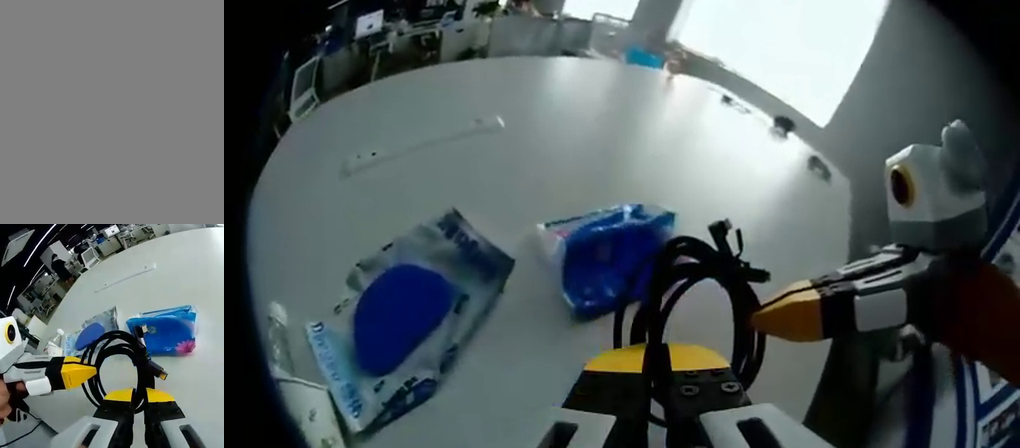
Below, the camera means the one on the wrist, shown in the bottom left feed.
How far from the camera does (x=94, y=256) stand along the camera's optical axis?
255.9 centimetres

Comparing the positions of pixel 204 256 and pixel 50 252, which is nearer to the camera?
pixel 204 256

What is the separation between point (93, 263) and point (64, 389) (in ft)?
10.13

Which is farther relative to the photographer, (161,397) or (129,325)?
(129,325)

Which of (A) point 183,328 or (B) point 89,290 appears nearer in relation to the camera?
(A) point 183,328

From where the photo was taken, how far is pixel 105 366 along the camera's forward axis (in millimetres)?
269

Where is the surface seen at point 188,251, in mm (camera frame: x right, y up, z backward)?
(294, 362, -353)

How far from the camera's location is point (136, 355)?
135 mm

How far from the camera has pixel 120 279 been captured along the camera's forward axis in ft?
1.61

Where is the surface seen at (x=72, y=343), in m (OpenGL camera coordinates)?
(-0.132, -0.024, -0.395)

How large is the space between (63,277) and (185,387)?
3818 mm

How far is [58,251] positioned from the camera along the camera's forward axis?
3987mm

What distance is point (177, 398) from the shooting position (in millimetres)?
148

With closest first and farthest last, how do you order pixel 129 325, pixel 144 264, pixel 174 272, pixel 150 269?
pixel 129 325 < pixel 174 272 < pixel 150 269 < pixel 144 264

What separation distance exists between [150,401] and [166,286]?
1.030ft

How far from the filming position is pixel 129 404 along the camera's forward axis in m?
0.08

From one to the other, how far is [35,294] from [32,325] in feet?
12.46

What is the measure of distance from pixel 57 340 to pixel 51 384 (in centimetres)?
34.7

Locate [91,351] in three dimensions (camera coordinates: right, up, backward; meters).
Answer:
(-0.029, -0.020, -0.169)

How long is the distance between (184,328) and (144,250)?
647 millimetres

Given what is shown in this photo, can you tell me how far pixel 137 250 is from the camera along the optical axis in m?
0.66

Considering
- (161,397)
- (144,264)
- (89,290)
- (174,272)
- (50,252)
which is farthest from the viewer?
(50,252)

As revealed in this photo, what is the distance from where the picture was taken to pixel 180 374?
0.543 ft
